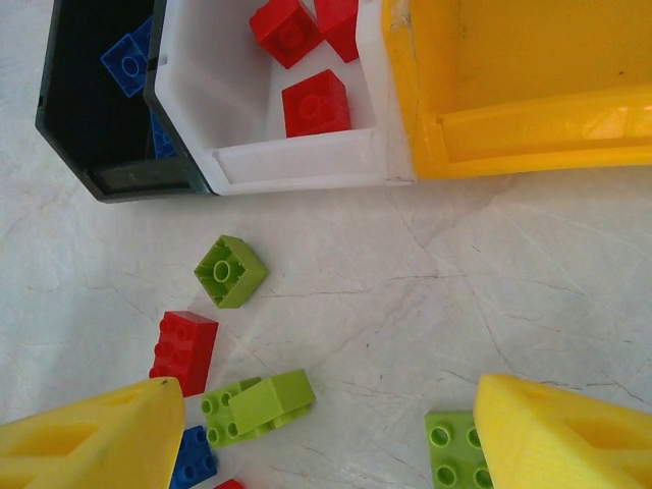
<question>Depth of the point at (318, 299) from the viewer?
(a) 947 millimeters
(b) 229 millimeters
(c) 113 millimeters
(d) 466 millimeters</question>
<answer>(b) 229 millimeters</answer>
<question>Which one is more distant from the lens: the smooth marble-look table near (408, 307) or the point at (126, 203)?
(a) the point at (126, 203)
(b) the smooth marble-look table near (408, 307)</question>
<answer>(a) the point at (126, 203)</answer>
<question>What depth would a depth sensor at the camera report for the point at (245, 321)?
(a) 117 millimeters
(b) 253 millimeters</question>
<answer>(b) 253 millimeters</answer>
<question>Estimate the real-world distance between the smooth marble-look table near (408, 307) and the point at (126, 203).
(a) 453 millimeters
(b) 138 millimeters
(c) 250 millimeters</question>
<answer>(c) 250 millimeters</answer>
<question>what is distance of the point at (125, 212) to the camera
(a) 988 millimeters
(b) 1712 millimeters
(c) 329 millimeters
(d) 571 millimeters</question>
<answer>(c) 329 millimeters</answer>
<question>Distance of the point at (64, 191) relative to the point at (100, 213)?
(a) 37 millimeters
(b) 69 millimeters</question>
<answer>(b) 69 millimeters</answer>
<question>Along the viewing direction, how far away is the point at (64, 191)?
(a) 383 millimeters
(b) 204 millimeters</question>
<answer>(a) 383 millimeters</answer>
